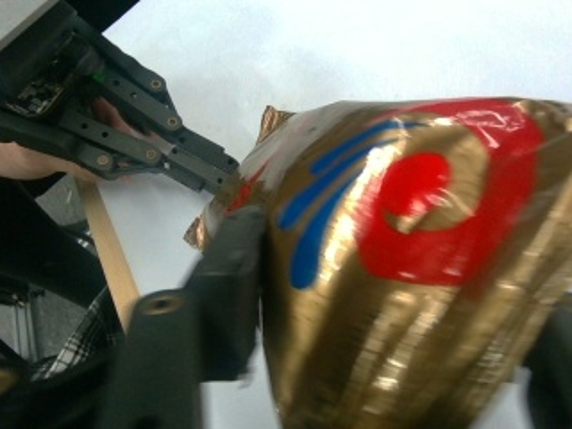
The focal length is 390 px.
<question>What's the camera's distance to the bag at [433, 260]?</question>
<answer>Depth: 72 mm.</answer>
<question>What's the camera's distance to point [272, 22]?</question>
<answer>Depth: 271 mm.</answer>
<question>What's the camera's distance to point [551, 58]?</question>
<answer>Depth: 171 mm.</answer>
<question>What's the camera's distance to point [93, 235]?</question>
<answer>Depth: 270 mm.</answer>
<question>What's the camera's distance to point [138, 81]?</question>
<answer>Depth: 211 mm.</answer>
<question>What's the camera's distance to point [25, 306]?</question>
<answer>Depth: 1267 mm.</answer>
